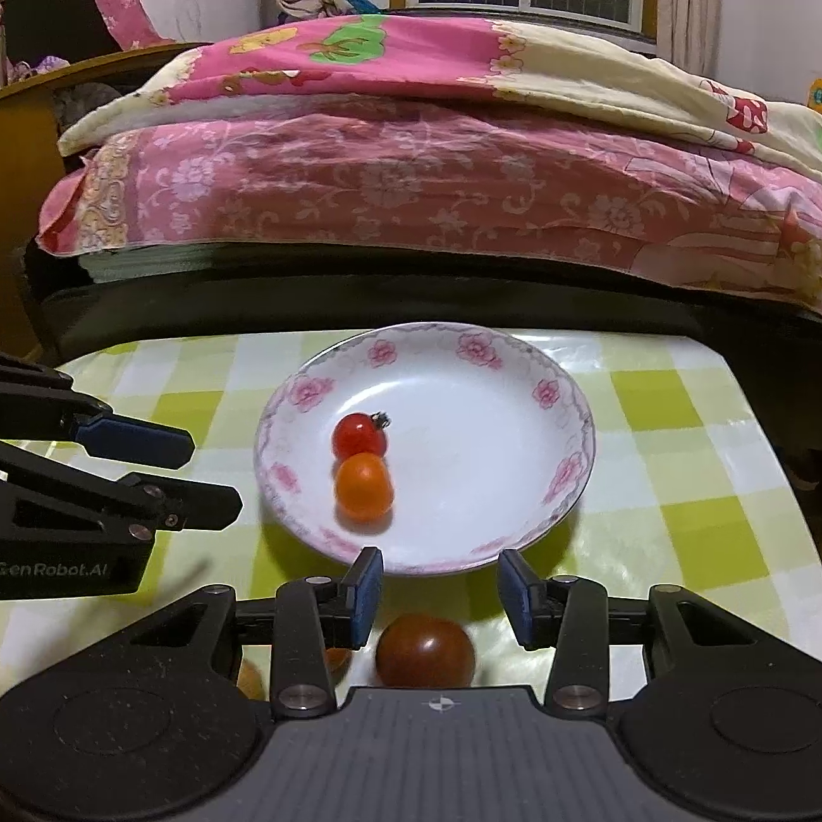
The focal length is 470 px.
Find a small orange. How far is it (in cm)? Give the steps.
Location: (365, 495)
Opposite edges: (353, 455), (372, 520)
Span in pixels = √((372 − 353)² + (520 − 455)²) = 68 px
Real span ≈ 3.3 cm
Distance = focal length × real span ÷ span in pixels = 470 × 3.3 ÷ 68 = 22.8 cm
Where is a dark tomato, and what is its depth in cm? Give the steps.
Location: (358, 432)
Opposite edges: (332, 436), (385, 436)
Span in pixels = 385 − 332 = 53 px
Real span ≈ 2.9 cm
Distance = focal length × real span ÷ span in pixels = 470 × 2.9 ÷ 53 = 25.7 cm
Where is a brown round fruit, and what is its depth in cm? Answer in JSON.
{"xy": [421, 652], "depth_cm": 16.3}
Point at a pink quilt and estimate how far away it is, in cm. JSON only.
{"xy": [354, 169], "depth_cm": 28.6}
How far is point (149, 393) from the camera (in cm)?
31.4
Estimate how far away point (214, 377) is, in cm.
32.3
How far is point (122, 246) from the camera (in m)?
0.32
